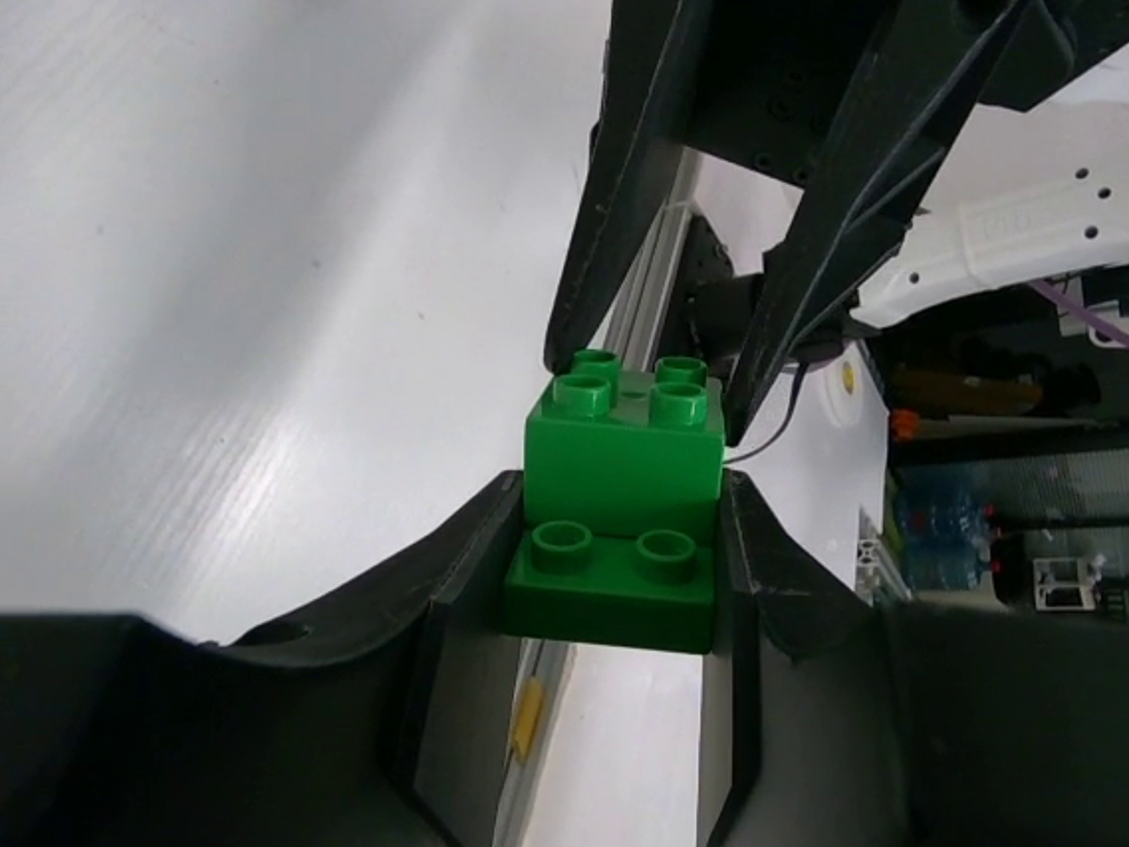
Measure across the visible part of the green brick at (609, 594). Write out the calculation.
Actual span ≈ 1.7 cm
Endpoints: (604, 644), (615, 539)
Span in pixels = √((615 − 604)² + (644 − 539)²) = 106 px
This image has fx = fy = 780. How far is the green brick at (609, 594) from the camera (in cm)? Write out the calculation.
Depth = focal length × actual span ÷ span in pixels = 780 × 1.7 ÷ 106 = 12.5 cm
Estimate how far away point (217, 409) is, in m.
0.29
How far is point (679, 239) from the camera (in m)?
0.62
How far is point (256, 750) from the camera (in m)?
0.05
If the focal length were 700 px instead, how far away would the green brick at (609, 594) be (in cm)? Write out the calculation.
Depth = focal length × actual span ÷ span in pixels = 700 × 1.7 ÷ 106 = 11.2 cm
